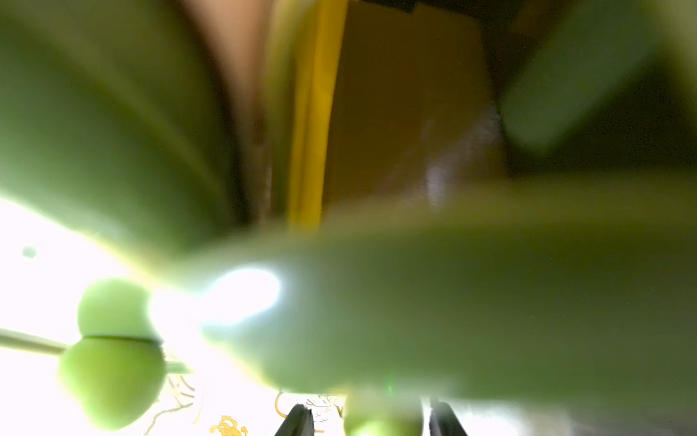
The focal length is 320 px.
depth to the spot at pixel (140, 358): 8.2 cm
d(the spot at pixel (156, 390), the spot at pixel (495, 434)): 10.4 cm
sensor-to-spot at pixel (74, 366) distance: 7.8 cm
